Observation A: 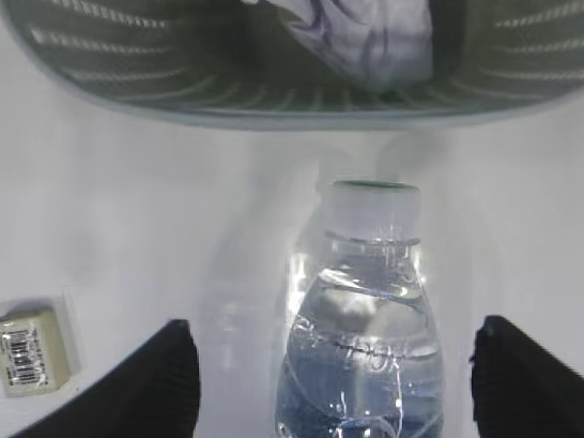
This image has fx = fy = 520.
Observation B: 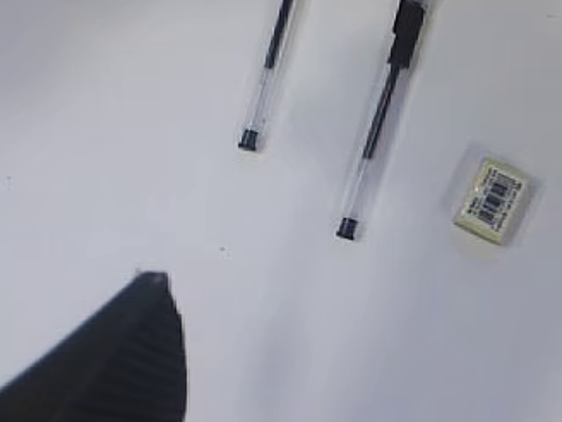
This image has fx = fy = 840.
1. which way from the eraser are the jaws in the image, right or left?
left
